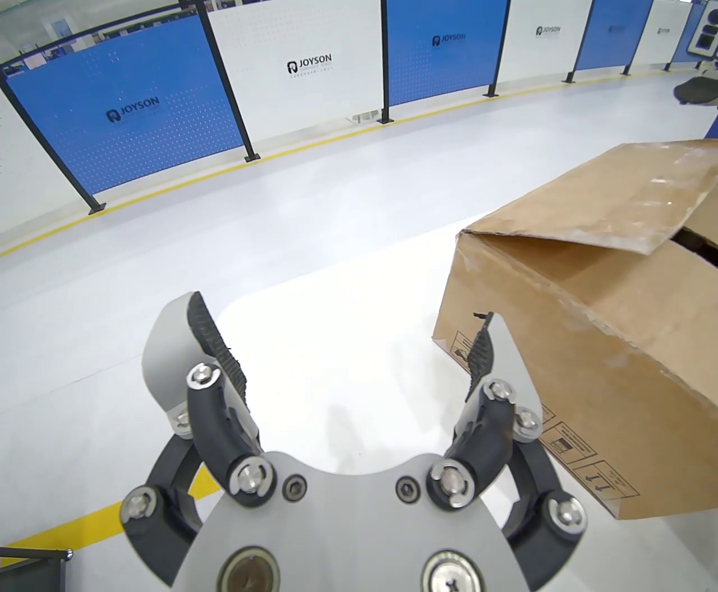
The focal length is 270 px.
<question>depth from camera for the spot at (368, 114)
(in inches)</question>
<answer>105.7</answer>
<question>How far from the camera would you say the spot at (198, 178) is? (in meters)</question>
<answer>2.280</answer>
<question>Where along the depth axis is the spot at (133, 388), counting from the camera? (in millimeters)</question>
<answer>1093</answer>
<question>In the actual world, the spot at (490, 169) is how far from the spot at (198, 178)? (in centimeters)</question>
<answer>237.3</answer>
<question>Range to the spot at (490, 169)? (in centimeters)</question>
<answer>191.3</answer>
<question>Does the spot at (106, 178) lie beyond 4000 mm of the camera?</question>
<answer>no</answer>
